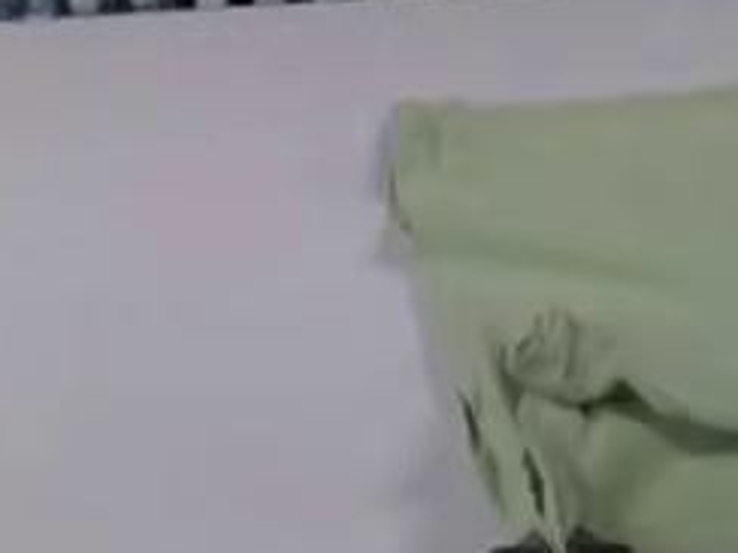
How much larger is the depth of point (452, 7) than that of point (418, 191)? Answer: Point (452, 7) is 0.176 meters farther back.
How much larger is the depth of point (376, 40) than that of point (606, 137)? Answer: Point (376, 40) is 0.123 meters farther back.
Find the distance between point (443, 128) and the camera. Answer: It's roughly 0.454 meters from the lens.
What distance separates point (524, 113) from the camera? Answer: 0.462 meters.
I'd like the distance from the camera to point (167, 101). Answer: Roughly 0.513 meters.
Not the pixel distance, the real one: how far is point (418, 191) from point (167, 101)? Answer: Close to 0.164 meters.
Say how far point (443, 128) is from point (376, 40). Answer: 0.124 meters or so.
